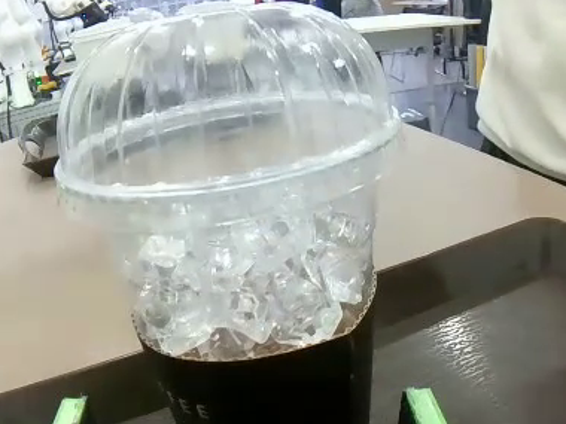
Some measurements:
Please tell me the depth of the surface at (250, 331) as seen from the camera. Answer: 12.6 cm
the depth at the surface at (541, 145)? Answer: 53.9 cm
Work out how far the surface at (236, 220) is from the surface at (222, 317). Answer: 2.6 cm
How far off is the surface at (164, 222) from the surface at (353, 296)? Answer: 5.1 cm
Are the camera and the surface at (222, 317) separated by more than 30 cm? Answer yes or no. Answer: No
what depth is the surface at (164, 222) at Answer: 11.2 cm
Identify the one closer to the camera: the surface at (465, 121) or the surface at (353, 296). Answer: The surface at (353, 296)
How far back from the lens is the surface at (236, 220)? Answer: 11.3 cm
